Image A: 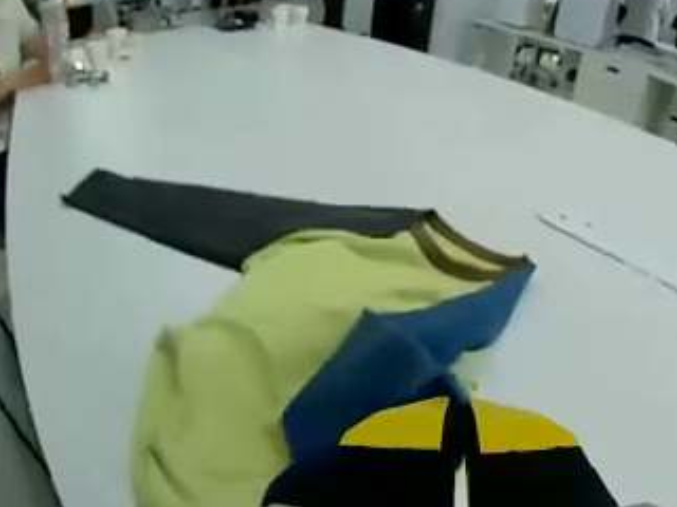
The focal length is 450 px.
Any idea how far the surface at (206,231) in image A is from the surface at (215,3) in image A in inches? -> 230.9 inches
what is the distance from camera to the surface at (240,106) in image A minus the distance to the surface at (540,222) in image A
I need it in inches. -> 11.5 inches
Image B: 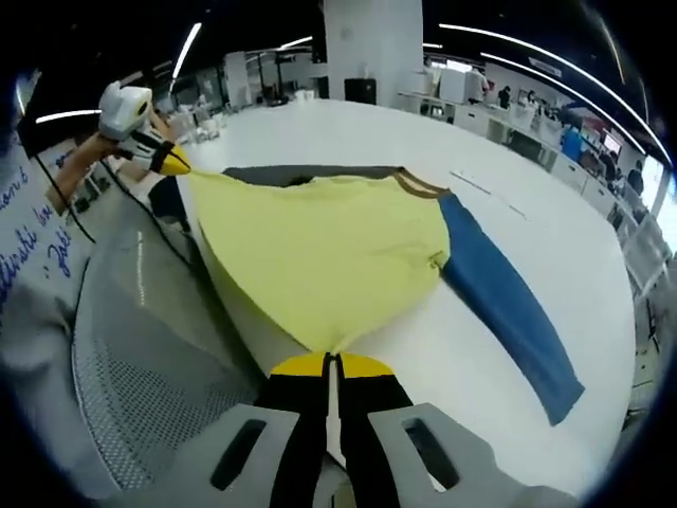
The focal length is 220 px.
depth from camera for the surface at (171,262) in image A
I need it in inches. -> 17.1 inches
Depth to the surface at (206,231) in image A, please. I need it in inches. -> 18.7 inches
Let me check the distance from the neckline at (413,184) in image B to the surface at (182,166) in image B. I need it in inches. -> 17.0 inches
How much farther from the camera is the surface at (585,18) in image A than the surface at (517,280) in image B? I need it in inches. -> 64.4 inches
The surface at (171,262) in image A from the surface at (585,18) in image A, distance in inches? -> 95.4 inches
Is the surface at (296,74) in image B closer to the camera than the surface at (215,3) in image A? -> yes
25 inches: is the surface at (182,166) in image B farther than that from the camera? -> no
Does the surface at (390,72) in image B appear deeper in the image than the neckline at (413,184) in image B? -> yes
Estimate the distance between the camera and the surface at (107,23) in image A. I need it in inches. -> 167.6 inches
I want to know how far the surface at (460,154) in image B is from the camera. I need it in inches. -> 23.3 inches
